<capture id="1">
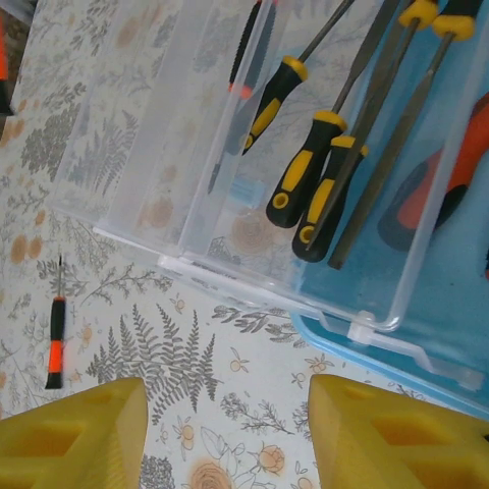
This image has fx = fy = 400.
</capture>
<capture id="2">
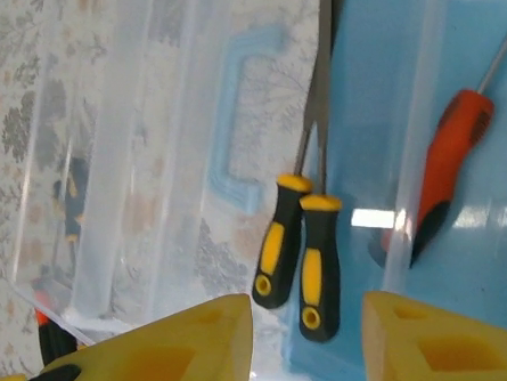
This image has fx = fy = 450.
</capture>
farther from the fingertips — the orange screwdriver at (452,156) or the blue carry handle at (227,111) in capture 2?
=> blue carry handle
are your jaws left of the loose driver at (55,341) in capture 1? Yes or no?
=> No
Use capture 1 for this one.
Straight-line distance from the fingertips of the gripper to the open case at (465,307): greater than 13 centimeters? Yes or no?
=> Yes
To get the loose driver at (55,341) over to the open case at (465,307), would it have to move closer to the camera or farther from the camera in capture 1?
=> closer
